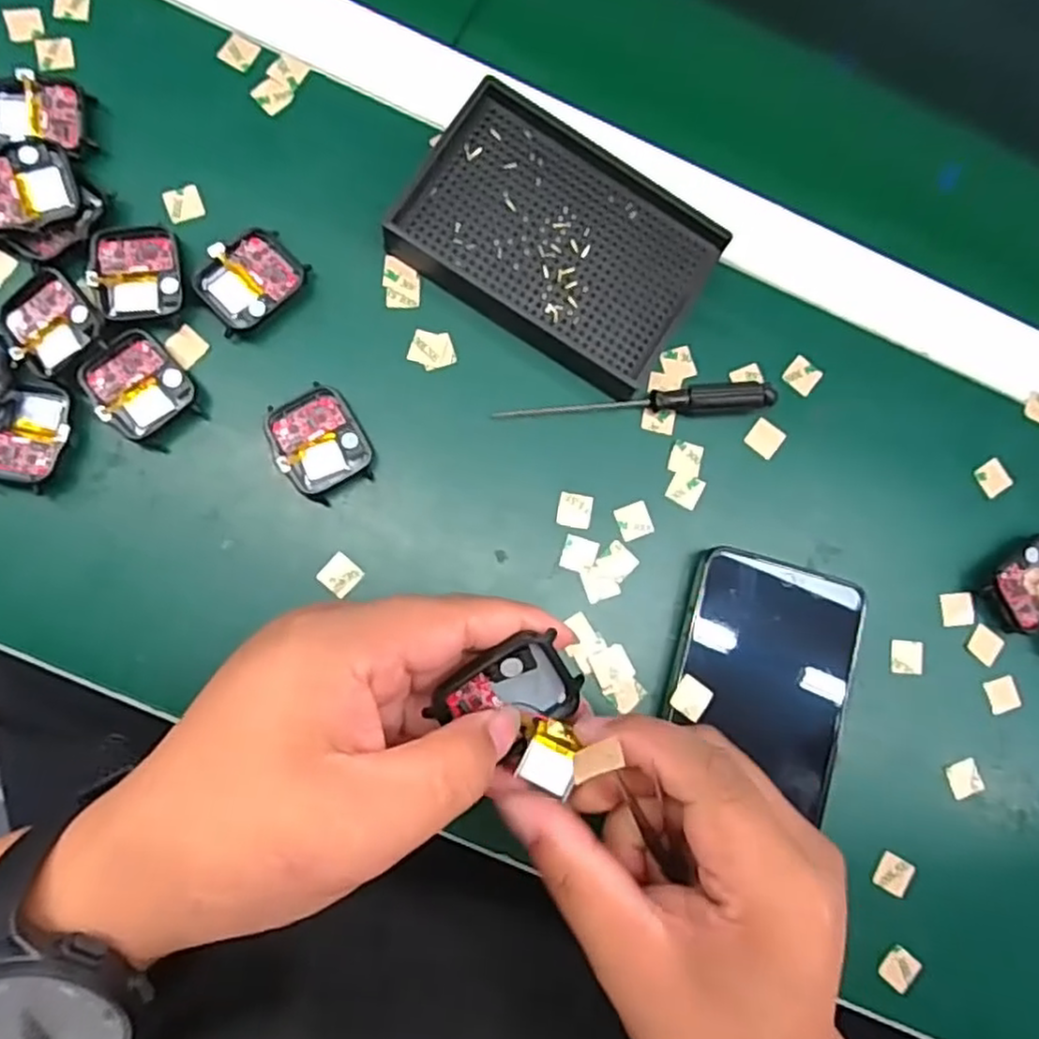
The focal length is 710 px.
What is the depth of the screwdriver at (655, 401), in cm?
33.3
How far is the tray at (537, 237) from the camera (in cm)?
33.5
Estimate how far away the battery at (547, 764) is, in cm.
23.3
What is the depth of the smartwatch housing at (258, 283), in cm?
32.3
